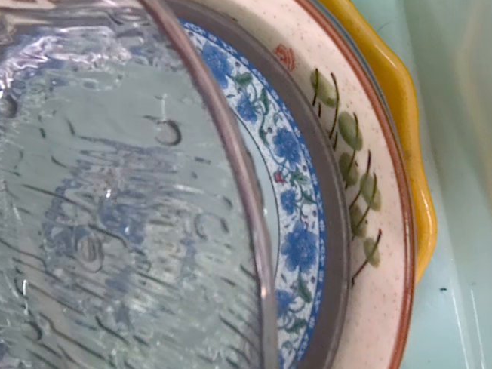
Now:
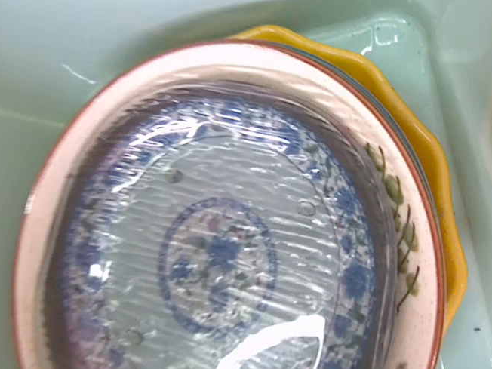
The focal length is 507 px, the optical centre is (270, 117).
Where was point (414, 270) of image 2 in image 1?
[375, 234]
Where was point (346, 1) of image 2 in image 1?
out of view
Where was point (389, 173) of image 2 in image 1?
[344, 109]
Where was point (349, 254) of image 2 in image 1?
[291, 215]
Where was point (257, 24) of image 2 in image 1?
out of view
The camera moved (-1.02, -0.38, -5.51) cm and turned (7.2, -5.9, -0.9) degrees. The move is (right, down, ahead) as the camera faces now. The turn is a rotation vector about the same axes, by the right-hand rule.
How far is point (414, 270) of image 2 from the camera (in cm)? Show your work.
Match in image 1: (375, 234)
Lens distortion: small, but non-square pixels can throw off triangulation
Depth ≈ 18.4 cm
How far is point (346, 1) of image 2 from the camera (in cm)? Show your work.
Match in image 1: out of view, so can't triangulate
Depth ≈ 25.0 cm
